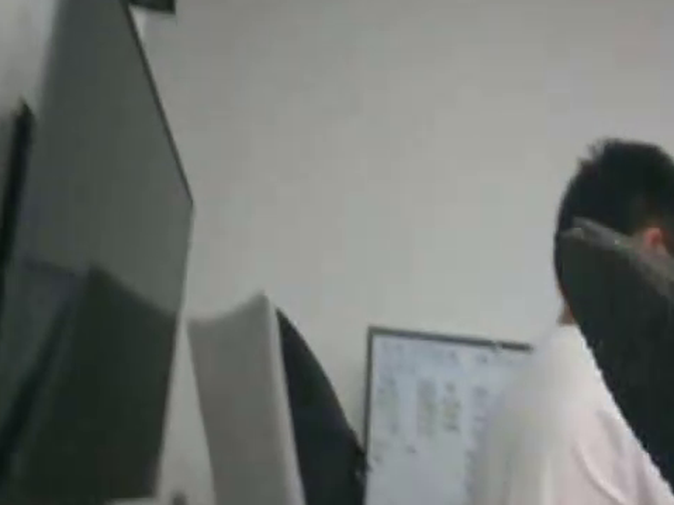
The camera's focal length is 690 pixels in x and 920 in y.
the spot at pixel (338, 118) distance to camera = 3.245m
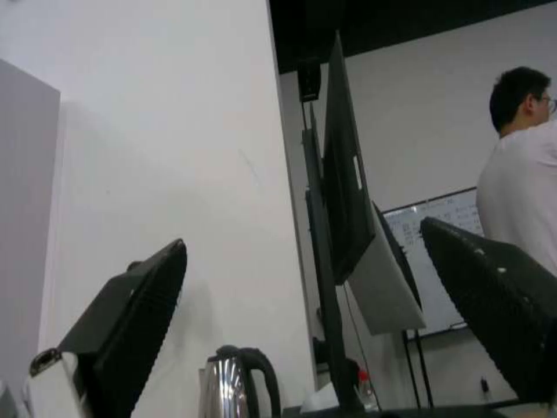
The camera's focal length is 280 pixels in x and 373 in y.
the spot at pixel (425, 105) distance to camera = 3.427m
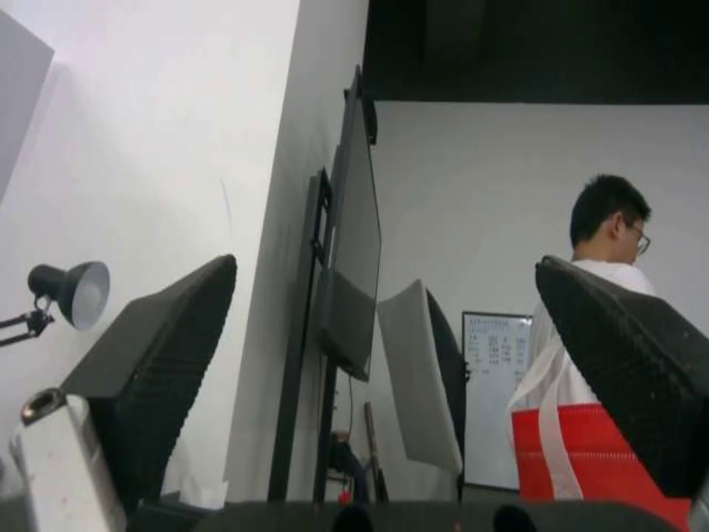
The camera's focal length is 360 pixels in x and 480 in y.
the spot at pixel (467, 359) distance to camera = 2.551m
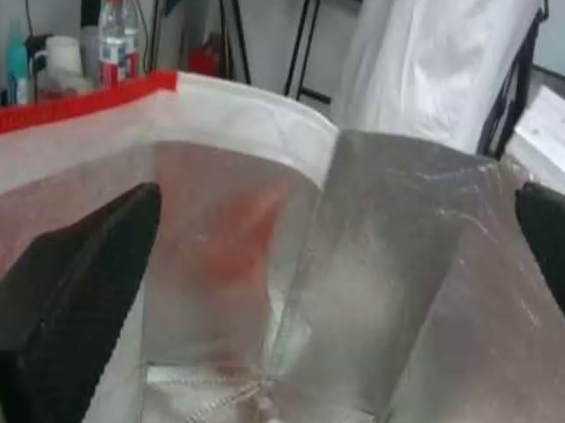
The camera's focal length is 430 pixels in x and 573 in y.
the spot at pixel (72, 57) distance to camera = 1.103m
